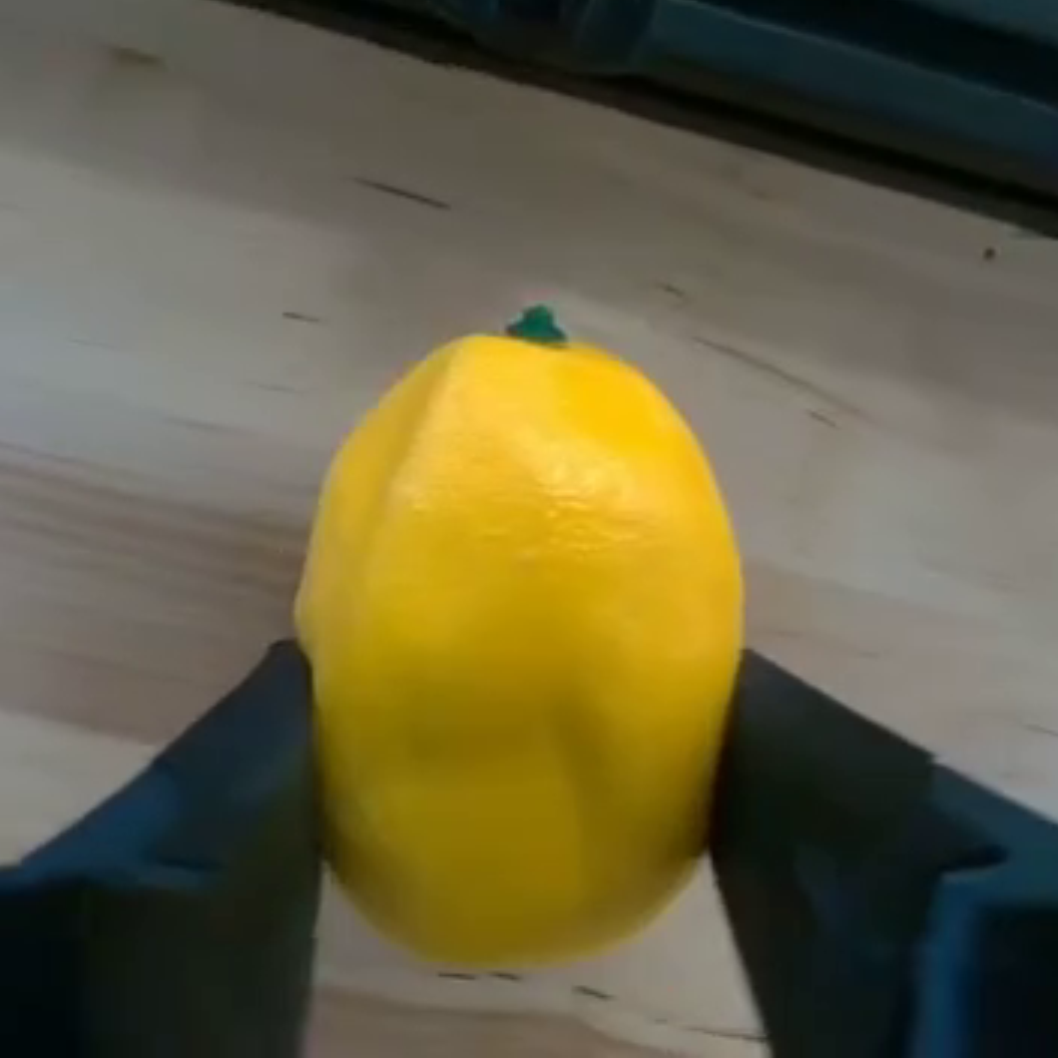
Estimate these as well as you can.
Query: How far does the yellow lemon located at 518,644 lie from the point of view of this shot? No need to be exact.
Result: Looks like 3 inches.
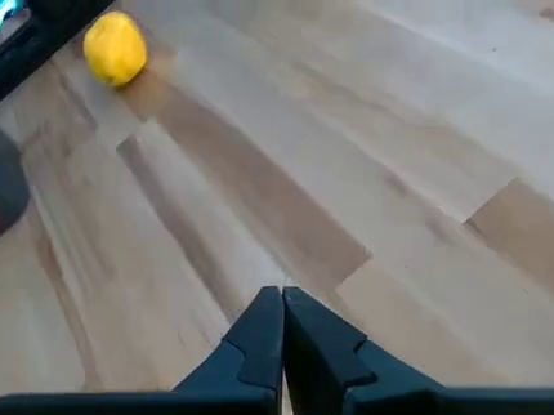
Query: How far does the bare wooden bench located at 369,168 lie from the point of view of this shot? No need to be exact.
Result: Looks like 10 inches.
